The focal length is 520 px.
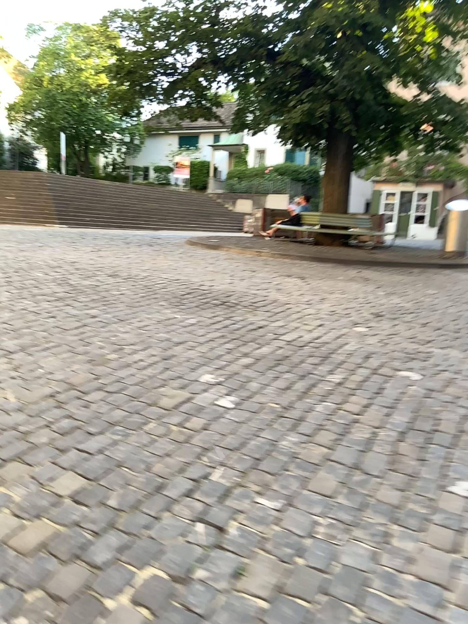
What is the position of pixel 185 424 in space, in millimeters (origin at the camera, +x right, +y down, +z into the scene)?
(-249, 619, 2701)

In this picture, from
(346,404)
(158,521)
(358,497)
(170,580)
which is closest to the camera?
(170,580)

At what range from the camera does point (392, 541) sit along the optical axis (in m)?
1.92

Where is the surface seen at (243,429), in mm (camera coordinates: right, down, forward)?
(56, 646, 2709)

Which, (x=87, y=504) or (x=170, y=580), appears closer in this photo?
(x=170, y=580)

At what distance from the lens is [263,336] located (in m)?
4.37

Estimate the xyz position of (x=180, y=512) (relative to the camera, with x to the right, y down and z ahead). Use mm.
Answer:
(-201, 790, 1984)

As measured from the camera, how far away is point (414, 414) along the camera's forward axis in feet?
9.98

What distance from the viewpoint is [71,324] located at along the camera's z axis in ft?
13.9

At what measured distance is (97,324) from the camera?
14.0 ft

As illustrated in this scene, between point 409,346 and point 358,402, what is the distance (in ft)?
4.78

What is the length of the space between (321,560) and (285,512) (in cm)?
28

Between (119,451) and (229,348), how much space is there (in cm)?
171

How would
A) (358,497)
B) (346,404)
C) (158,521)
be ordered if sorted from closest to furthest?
(158,521) → (358,497) → (346,404)

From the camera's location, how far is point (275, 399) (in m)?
3.12

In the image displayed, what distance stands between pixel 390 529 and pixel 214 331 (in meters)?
2.58

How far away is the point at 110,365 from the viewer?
3.40 m

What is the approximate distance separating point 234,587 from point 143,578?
0.95ft

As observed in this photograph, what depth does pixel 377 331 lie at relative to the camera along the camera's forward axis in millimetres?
4766

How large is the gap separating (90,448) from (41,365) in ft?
3.68

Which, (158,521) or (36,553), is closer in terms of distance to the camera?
(36,553)

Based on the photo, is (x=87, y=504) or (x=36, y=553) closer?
(x=36, y=553)

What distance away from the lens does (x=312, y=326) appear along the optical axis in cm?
477
